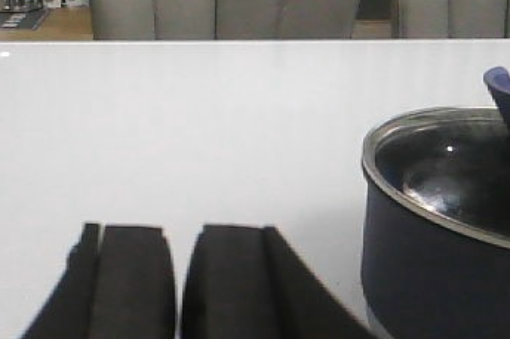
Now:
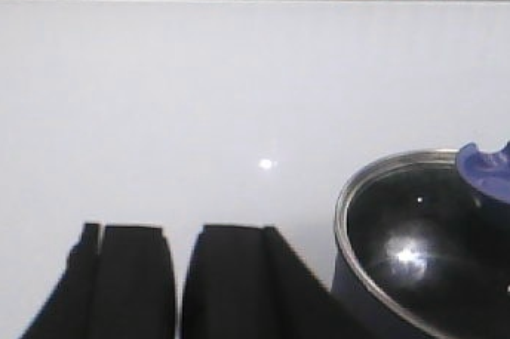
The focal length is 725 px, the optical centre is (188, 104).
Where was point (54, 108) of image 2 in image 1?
[68, 123]
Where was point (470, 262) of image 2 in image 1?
[509, 178]
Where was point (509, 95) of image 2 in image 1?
out of view
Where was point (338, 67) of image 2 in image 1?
[355, 88]
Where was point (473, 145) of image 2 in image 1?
[501, 70]
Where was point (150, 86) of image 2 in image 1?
[165, 105]
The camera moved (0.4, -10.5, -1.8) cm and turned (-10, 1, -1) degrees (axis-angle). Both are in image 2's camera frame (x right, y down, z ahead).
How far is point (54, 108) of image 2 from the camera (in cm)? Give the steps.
Match in image 1: (68, 123)
Lens distortion: small
Corrected for the turn = (68, 123) rotated by (10, -1, 1) degrees = (54, -7)
Shift in y = -7 - 108 = -115 px
Pixels from centre = -7 - 104 = -111 px
Depth = (focal length * move down - pixels from centre * move ahead) / shift = (725 * (-10.5) - (-111) * (-1.8)) / (-115) = (-7612.5 - 199.8) / (-115) = -7812.3 / (-115) = 67.9 cm
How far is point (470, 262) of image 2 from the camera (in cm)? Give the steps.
Match in image 1: (509, 178)
Lens distortion: small
Corrected for the turn = (509, 178) rotated by (10, -1, 1) degrees = (493, 56)
Shift in y = 56 - 262 = -206 px
Pixels from centre = 56 - 104 = -48 px
Depth = (focal length * move down - pixels from centre * move ahead) / shift = (725 * (-10.5) - (-48) * (-1.8)) / (-206) = (-7612.5 - 86.4) / (-206) = -7698.9 / (-206) = 37.4 cm
